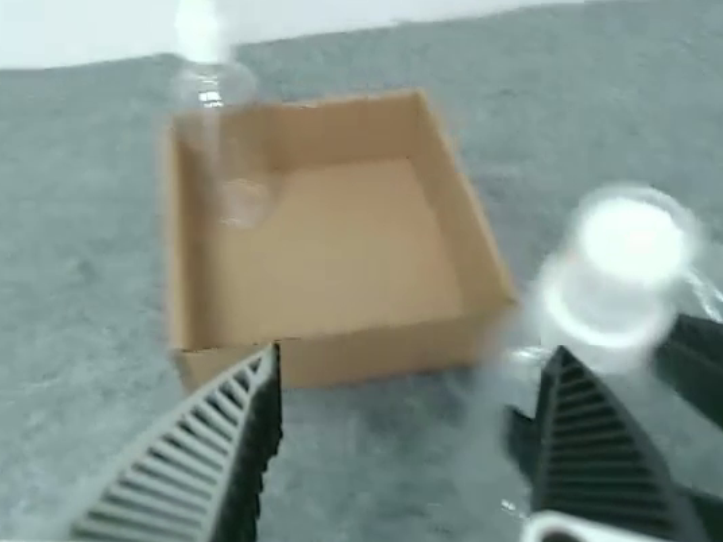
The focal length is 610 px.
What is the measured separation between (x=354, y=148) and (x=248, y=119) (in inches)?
2.69

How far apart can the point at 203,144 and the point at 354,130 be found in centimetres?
8.7

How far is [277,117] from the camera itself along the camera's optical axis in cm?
33.0

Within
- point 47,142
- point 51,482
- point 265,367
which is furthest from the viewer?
point 47,142

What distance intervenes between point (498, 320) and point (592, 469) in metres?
0.18

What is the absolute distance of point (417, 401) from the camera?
27.6 cm

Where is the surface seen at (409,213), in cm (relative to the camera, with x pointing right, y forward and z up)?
(2.7, 33.9, 3.2)

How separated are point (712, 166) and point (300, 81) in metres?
0.27

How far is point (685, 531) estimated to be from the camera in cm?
7.7

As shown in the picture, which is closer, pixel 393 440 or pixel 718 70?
pixel 393 440

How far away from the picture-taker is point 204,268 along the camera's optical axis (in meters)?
0.31

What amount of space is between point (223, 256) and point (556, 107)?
0.23 metres

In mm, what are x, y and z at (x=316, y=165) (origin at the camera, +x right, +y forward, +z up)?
(-27, 357, 62)

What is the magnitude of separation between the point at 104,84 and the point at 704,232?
0.37 metres

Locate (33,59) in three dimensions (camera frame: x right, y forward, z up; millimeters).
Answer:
(-262, 479, 168)

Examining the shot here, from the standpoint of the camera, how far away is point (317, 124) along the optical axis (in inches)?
13.35

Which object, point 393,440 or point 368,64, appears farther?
point 368,64

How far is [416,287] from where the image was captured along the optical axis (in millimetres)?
313

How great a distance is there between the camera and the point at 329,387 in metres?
0.28

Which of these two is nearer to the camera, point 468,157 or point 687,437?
point 687,437

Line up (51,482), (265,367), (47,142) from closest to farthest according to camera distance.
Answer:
(265,367)
(51,482)
(47,142)

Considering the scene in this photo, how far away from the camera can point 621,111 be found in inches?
15.40

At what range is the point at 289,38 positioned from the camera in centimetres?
45.4
